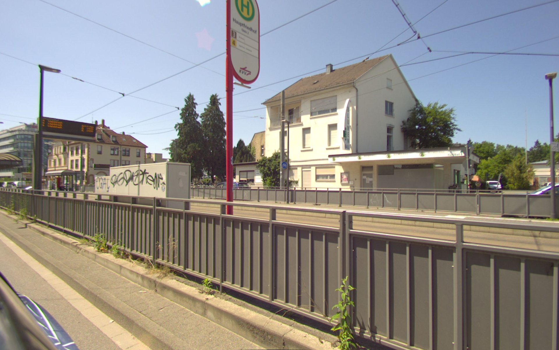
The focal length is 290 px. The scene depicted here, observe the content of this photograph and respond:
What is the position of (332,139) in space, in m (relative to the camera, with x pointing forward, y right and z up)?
(27.44, 5.45, 3.12)

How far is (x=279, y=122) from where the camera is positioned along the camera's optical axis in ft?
110

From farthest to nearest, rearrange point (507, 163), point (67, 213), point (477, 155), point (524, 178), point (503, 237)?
point (507, 163), point (524, 178), point (477, 155), point (503, 237), point (67, 213)

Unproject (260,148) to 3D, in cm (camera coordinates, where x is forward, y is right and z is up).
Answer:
(6306, -323, 550)

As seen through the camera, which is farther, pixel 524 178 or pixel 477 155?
pixel 524 178

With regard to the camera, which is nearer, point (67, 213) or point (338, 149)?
point (67, 213)

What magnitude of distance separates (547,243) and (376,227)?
4197mm

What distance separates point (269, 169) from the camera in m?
31.5

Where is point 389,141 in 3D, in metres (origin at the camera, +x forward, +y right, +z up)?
(29.60, 11.71, 3.16)

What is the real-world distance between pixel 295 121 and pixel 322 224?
2199 centimetres

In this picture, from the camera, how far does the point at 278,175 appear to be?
31.1 m

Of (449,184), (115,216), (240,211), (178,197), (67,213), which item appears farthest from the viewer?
(449,184)

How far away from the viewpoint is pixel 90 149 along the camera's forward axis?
71.7 metres

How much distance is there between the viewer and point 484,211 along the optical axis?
10696 mm

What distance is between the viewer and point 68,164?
77.6 metres

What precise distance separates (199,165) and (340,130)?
91.6 feet

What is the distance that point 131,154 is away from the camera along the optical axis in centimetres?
7980

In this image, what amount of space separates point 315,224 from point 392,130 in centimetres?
2249

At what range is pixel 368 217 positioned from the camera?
1071 centimetres

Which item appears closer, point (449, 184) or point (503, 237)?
point (503, 237)

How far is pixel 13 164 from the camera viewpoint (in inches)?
739

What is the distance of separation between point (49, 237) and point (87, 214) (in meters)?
1.81

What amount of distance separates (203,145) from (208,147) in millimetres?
1151
